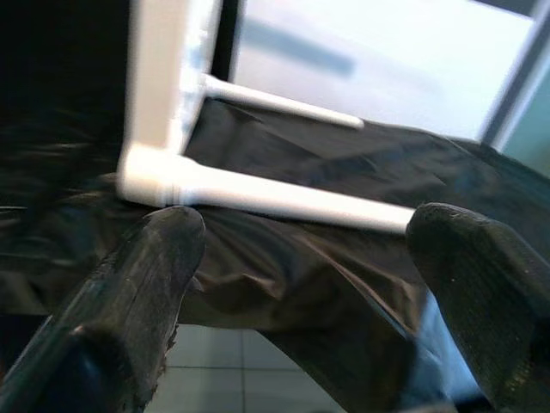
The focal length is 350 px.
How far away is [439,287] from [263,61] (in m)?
0.933

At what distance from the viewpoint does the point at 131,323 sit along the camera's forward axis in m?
0.060

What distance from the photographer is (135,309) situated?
0.062m

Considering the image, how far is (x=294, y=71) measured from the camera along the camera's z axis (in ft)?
3.099

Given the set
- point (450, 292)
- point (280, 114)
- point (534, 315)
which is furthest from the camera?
point (280, 114)

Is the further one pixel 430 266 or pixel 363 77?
pixel 363 77

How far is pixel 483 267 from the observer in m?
0.070

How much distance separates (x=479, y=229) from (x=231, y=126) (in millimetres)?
584

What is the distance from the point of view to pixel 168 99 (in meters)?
0.319

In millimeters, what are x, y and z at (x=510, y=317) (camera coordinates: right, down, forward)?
(43, 21, 64)

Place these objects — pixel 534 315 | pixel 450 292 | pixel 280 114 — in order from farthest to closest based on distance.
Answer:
1. pixel 280 114
2. pixel 450 292
3. pixel 534 315

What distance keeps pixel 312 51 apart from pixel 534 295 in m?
0.962

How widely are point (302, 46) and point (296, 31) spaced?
40 mm

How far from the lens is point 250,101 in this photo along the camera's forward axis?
77.9 centimetres

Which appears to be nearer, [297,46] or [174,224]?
[174,224]

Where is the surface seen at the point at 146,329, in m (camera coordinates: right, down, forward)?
(-0.025, 0.024, 0.066)

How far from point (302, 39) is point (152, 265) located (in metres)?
0.954

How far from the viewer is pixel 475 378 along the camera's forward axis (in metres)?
0.075

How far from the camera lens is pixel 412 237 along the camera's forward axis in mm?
101

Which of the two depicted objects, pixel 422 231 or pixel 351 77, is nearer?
pixel 422 231

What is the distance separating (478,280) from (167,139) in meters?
0.309

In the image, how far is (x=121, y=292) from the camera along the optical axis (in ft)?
0.200

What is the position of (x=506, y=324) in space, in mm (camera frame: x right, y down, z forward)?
(43, 22, 65)
